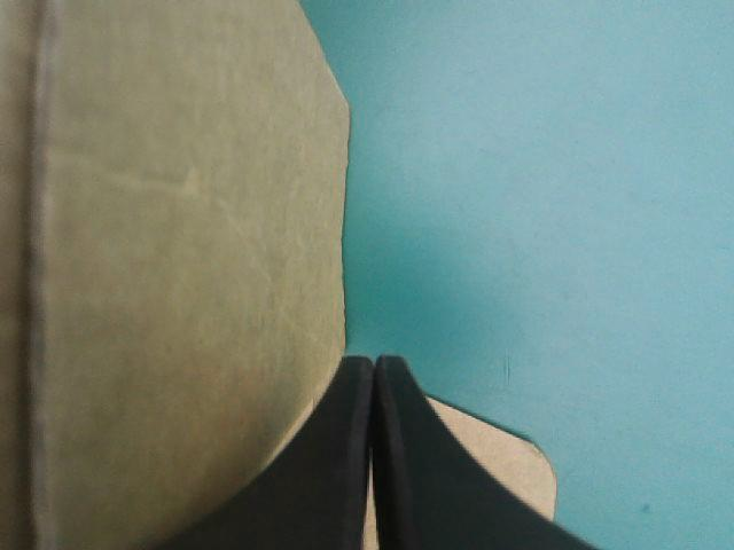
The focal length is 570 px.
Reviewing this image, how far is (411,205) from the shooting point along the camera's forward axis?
22.5 centimetres

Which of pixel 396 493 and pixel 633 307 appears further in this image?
pixel 633 307

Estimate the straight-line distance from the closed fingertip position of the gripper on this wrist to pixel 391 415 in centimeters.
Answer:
3.0

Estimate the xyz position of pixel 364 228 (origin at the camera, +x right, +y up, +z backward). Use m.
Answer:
(-0.001, 0.008, -0.226)

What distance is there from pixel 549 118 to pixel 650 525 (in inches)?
6.46

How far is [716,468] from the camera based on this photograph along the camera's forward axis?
221mm

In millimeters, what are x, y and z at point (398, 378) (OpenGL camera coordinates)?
(6, -24, -106)

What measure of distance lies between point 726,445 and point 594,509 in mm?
56

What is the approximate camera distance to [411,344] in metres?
0.227

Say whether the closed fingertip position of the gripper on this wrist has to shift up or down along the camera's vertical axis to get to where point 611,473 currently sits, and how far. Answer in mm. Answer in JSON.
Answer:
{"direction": "down", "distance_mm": 56}

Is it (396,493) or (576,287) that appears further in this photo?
(576,287)

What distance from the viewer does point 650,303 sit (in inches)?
8.69

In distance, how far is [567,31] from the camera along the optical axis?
219 millimetres

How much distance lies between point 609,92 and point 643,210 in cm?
4.7

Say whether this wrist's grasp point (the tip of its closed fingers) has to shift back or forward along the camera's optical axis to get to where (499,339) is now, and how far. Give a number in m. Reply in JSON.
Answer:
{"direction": "forward", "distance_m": 0.103}

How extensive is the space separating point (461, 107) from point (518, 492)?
0.154 m

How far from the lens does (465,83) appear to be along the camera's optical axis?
222 mm

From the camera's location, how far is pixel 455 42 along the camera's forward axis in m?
0.222

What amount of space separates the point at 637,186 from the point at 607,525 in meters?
0.133

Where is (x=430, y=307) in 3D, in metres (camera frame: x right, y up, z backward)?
(0.026, -0.024, -0.226)

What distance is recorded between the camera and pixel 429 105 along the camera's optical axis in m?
0.223

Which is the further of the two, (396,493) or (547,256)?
(547,256)

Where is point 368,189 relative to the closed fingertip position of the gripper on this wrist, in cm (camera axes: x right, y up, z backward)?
(0.0, 5.6, -10.3)

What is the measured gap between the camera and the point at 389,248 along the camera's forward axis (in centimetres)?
22.6

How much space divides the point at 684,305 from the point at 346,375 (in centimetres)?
16.9
